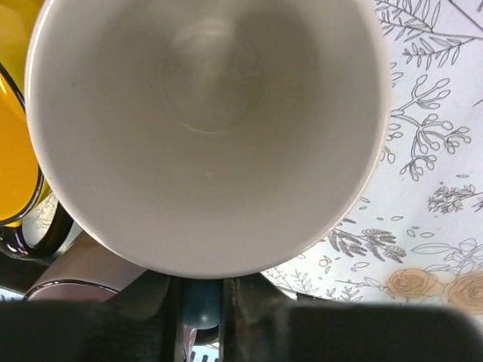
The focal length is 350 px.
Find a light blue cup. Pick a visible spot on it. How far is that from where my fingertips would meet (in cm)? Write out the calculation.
Where the fingertips would meet: pixel (203, 241), depth ≈ 14.9 cm
Light blue cup: pixel (206, 115), depth ≈ 14.0 cm
Forward = object depth − fingertip depth = 14.0 − 14.9 = -0.9 cm
Right of the fingertips ≈ 0.1 cm
Down from the fingertips ≈ -5.2 cm
Straight-line distance = √(forward² + right² + down²) = √((-0.9)² + 0.1² + (-5.2)²) = 5.3 cm
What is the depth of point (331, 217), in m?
0.085
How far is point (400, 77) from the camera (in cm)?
15.9
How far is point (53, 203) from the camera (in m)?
0.173
